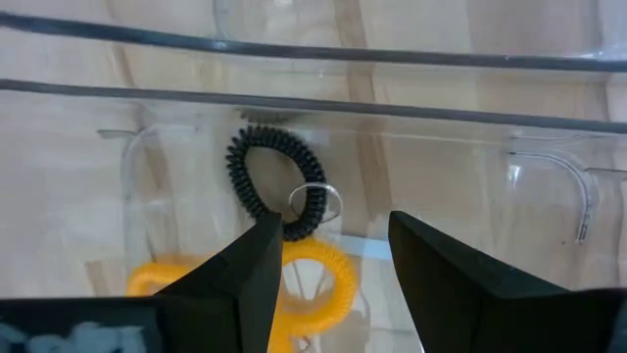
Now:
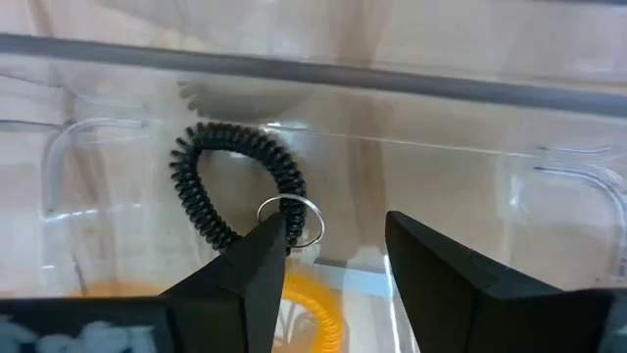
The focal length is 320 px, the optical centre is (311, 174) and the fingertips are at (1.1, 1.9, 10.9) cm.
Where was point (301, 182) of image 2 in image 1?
[320, 172]
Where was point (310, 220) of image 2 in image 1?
[330, 199]
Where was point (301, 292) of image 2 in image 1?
[324, 258]
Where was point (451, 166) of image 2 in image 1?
[441, 154]
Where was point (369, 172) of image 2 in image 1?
[376, 158]
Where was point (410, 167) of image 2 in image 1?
[408, 154]
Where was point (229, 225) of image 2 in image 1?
[267, 205]
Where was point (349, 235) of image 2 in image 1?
[362, 209]
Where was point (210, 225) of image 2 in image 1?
[254, 204]
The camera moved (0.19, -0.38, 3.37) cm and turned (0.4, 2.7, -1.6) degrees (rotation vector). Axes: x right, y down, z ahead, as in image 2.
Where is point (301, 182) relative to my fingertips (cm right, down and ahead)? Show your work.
In image 1: (320, 172)
Lens distortion: small
Without the rotation = (320, 172) rotated by (-0.4, -2.7, 1.6) degrees = (305, 174)
Parallax in y = 174 - 182 = -8 px, too small to triangulate
Depth: about 12.0 cm
Right of the camera = (x - centre x) * depth / focal length = (301 - 311) * 12.0 / 320 = -0.4 cm
Down from the camera = (y - centre y) * depth / focal length = (182 - 174) * 12.0 / 320 = 0.3 cm
From the fingertips = (right, down, depth) - fingertips = (-0.4, 0.3, 12.0) - (1.1, 1.9, 10.9) = (-1.5, -1.6, 1.1) cm
Would closing now pinch that exact spot? no
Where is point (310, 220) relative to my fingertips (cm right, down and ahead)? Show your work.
In image 1: (330, 199)
Lens distortion: small
Without the rotation = (330, 199) rotated by (-0.4, -2.7, 1.6) degrees = (314, 202)
Parallax in y = 202 - 220 = -18 px
Pixels from centre = 202 - 174 = 28 px
Depth = (focal length * move down - pixels from centre * move ahead) / parallax = (320 * (-0.38) - 28 * 3.37) / (-18) = (-121.6 - 94.36) / (-18) = -215.96 / (-18) = 12.0 cm
Right of the camera = (x - centre x) * depth / focal length = (310 - 311) * 12.0 / 320 = 0.0 cm
Down from the camera = (y - centre y) * depth / focal length = (220 - 174) * 12.0 / 320 = 1.7 cm
From the fingertips = (right, down, depth) - fingertips = (0.0, 1.7, 12.0) - (1.1, 1.9, 10.9) = (-1.1, -0.2, 1.1) cm
Would closing now pinch that exact spot? maybe
